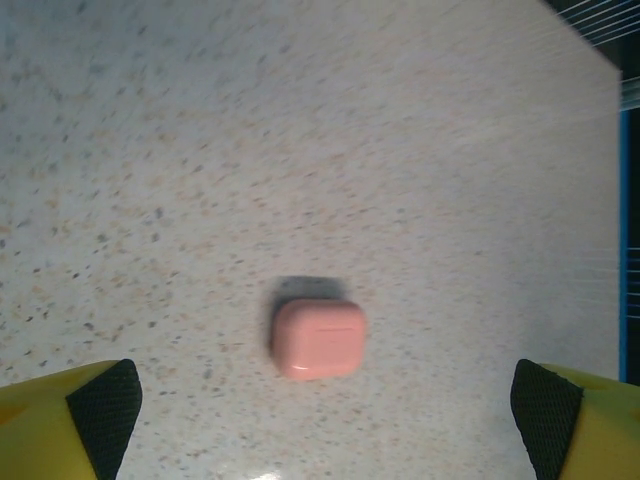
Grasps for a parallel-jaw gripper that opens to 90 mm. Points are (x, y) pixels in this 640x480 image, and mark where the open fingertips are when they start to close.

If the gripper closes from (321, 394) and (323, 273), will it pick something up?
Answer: Yes

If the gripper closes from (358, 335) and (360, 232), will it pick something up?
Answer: No

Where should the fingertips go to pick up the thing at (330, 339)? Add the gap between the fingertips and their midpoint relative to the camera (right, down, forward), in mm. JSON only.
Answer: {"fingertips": [[312, 391], [315, 278]], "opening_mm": 66, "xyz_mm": [-4, 56, 230]}

